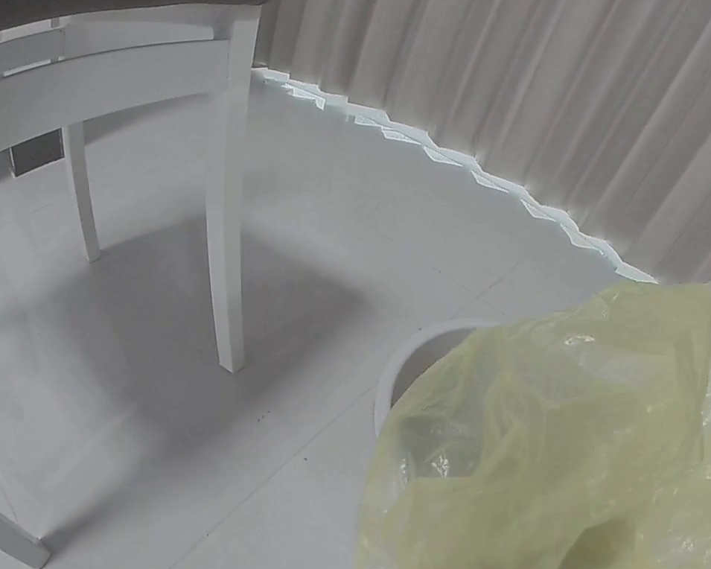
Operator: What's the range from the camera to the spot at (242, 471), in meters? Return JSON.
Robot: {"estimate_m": 0.413}
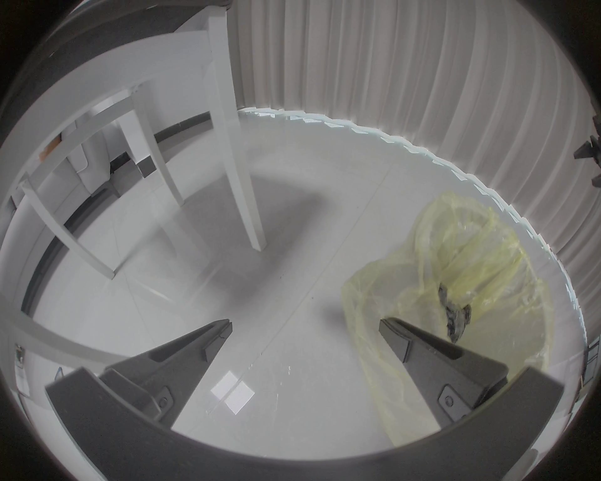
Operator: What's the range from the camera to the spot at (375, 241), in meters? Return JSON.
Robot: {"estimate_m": 0.404}
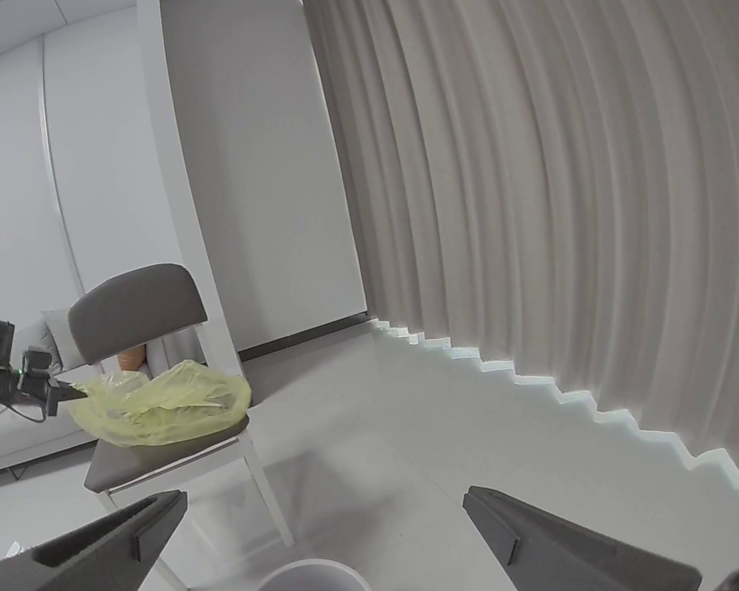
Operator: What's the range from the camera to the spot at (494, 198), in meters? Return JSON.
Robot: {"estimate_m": 1.296}
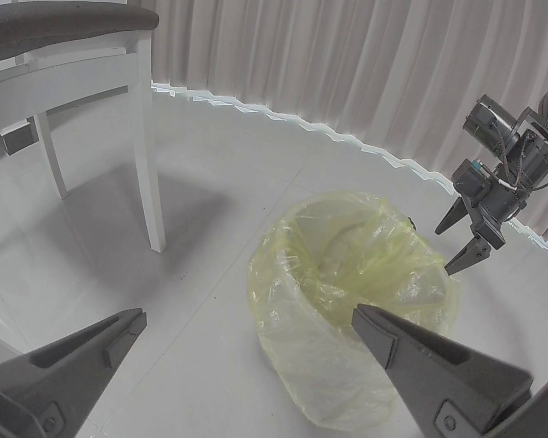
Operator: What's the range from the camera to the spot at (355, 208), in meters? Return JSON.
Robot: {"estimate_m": 0.339}
